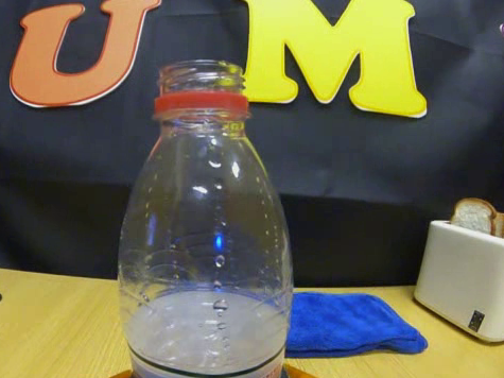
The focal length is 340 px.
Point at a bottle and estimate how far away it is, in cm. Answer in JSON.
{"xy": [206, 273], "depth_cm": 9.4}
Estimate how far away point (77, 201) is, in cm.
52.1
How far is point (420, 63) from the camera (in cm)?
43.0
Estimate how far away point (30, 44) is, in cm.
48.7
